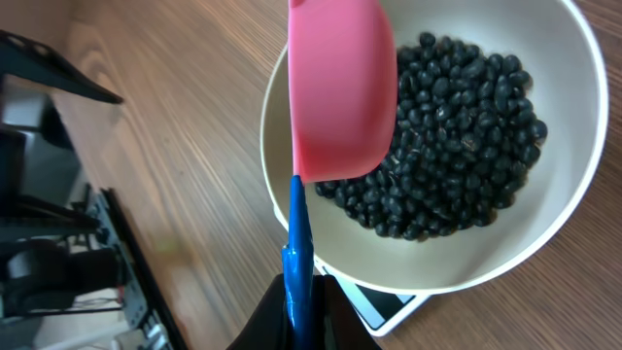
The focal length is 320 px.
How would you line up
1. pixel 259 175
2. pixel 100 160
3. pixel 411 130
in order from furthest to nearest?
1. pixel 100 160
2. pixel 259 175
3. pixel 411 130

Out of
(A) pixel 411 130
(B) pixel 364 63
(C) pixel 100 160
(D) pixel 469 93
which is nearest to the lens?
(B) pixel 364 63

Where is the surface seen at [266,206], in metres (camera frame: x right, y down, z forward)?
(-0.045, 0.035, 0.344)

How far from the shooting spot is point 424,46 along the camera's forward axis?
0.200 metres

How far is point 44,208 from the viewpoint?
23.6cm

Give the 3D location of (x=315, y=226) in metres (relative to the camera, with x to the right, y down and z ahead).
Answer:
(0.005, 0.033, 0.202)

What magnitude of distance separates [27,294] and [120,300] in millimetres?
124

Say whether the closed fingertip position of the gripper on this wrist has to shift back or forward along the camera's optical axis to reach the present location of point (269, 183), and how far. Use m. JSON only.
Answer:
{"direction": "forward", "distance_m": 0.107}

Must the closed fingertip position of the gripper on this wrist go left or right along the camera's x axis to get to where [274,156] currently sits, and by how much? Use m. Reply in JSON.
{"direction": "left", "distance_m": 0.022}

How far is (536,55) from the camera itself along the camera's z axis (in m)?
0.153

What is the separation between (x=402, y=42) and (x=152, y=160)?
0.416 m

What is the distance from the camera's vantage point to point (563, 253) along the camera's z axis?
19.6cm

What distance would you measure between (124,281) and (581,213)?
1.774 ft

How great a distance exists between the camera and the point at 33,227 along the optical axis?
0.217 m

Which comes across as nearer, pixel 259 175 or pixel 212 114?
pixel 259 175

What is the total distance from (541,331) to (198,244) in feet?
1.192

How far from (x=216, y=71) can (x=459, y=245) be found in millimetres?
341

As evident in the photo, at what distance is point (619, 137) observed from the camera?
7.16 inches

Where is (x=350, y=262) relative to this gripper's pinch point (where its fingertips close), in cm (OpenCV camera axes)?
(2.5, 1.6, 8.7)

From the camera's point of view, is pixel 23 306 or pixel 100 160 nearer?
pixel 23 306

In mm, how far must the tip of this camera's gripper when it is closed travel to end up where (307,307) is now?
24

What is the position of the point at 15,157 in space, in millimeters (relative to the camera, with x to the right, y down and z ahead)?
(-218, -12, 233)

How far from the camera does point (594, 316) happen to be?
18.8 centimetres

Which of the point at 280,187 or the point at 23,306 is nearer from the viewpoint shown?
the point at 280,187

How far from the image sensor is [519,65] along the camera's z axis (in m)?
0.168

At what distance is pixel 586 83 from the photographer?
0.119 metres

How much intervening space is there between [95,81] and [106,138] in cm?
12.7
